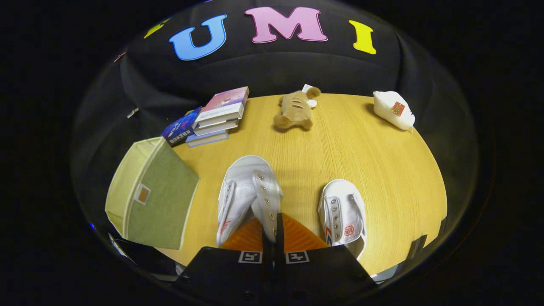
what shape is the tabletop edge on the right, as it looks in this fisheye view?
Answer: Curved, like an arc
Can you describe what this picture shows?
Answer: A fisheye view from a gripper over a wooden table with a pair of white shoes, a green box, a stack of books, a brown plush toy and a white item, with colourful letters on a dark backdrop behind.
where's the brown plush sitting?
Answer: On the wooden table, right of the books
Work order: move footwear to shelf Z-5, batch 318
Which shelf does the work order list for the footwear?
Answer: The work order lists shelf Z-5.
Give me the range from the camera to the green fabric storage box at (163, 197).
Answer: 21.0 cm
